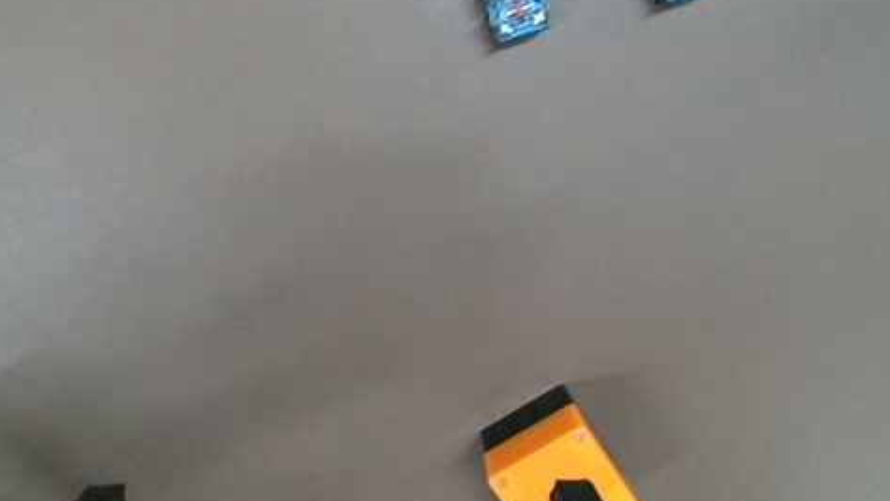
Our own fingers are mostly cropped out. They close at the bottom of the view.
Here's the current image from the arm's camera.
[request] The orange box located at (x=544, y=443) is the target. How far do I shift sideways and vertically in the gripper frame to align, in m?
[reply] right: 0.113 m, down: 0.110 m
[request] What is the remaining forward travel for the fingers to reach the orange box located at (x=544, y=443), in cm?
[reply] 28.7 cm
